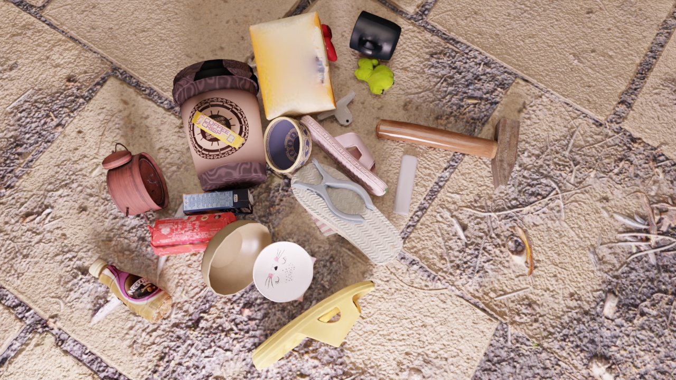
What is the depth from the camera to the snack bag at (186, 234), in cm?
94.2
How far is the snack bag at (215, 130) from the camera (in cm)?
88.1
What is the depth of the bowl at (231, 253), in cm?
90.8
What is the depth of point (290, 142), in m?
0.972
